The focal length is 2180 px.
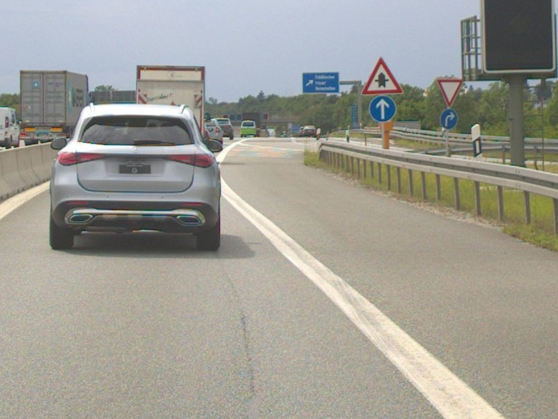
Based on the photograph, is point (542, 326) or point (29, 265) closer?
point (542, 326)

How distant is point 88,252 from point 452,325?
772 cm

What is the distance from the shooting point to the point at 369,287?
19.0m

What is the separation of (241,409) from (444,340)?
385 cm

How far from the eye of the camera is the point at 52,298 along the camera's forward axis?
57.6 feet

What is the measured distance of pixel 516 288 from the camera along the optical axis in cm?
1944

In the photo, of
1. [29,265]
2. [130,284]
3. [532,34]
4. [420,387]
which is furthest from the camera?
[532,34]

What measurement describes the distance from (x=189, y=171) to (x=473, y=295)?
490 cm

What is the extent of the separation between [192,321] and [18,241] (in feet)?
32.1

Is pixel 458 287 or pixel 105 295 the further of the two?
pixel 458 287

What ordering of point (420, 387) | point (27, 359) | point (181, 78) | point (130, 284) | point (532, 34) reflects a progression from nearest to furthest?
point (420, 387)
point (27, 359)
point (130, 284)
point (532, 34)
point (181, 78)

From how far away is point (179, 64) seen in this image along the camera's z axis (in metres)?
69.1

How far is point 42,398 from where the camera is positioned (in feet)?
38.4

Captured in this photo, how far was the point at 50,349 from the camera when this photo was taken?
1374cm

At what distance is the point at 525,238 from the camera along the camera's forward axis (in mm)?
26749

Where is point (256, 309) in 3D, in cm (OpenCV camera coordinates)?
(-17, 76, 1667)

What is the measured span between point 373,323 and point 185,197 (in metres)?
6.88

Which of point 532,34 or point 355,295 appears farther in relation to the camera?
point 532,34

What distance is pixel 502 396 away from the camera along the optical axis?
11.9 meters

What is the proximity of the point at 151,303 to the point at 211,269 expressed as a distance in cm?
361

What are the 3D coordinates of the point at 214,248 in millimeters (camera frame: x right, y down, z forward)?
(-686, 413, 23230)

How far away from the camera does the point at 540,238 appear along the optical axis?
87.7 feet

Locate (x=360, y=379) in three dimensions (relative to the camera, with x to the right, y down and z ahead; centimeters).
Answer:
(46, 97, 1253)
